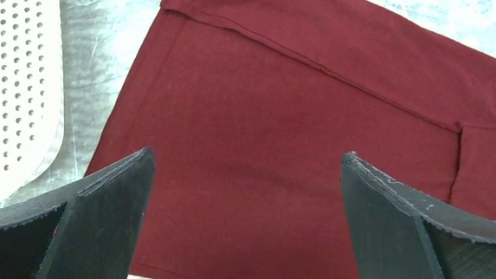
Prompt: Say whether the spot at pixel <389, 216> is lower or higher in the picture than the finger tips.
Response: lower

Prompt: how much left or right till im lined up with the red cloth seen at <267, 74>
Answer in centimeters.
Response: right 1.2 centimetres

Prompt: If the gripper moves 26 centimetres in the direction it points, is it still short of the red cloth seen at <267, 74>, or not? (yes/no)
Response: no

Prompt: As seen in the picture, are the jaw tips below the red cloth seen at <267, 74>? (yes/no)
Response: yes

